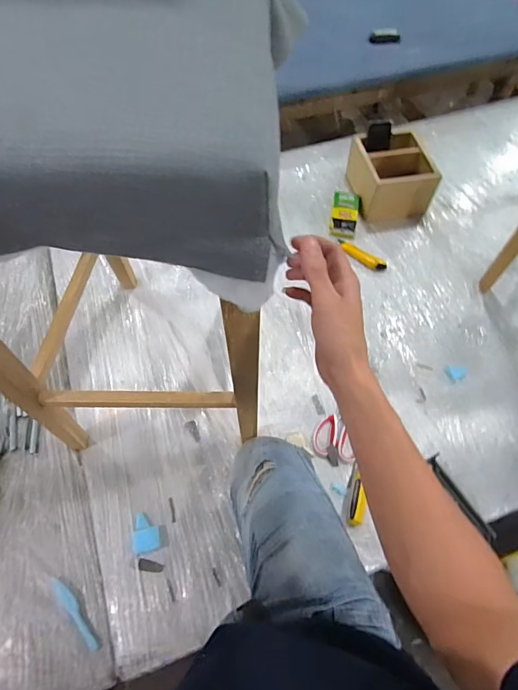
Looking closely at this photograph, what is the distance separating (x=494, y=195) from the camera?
1322mm

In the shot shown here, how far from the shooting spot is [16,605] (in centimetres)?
73.4

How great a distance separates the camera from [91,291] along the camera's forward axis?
1.080m

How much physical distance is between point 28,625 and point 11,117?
806 mm

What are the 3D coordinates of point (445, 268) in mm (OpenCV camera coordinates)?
(516, -211, 1162)

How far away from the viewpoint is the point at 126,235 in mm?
331

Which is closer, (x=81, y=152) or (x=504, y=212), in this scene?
(x=81, y=152)

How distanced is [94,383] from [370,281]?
74.5 cm

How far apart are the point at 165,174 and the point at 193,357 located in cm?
72.2

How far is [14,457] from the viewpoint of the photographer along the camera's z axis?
2.800 ft

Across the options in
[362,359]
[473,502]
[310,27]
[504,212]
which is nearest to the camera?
[362,359]

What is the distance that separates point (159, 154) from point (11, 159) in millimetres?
100

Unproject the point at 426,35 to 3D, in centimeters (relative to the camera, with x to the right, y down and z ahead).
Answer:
(60.2, -111.2, 150.5)

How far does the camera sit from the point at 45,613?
0.730m

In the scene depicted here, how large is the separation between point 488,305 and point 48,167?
3.639ft

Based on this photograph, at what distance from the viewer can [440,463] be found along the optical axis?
0.878 meters

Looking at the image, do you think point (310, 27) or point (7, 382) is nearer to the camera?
point (7, 382)

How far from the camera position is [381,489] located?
0.370 meters

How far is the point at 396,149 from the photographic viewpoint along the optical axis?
1.260 meters

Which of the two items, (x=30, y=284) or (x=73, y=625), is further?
(x=30, y=284)

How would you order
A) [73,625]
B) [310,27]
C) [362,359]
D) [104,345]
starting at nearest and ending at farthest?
[362,359]
[73,625]
[104,345]
[310,27]

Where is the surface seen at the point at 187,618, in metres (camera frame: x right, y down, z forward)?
(-0.126, 0.481, 0.736)

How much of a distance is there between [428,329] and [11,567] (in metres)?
1.033
